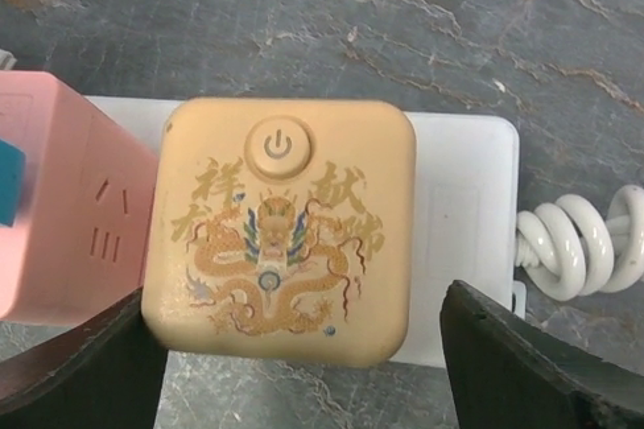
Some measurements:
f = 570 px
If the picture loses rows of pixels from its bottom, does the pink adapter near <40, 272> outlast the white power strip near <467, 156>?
no
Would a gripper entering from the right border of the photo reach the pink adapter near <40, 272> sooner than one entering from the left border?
no
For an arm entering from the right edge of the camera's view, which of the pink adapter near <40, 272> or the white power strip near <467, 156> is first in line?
the white power strip
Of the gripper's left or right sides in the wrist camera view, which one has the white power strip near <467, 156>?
right
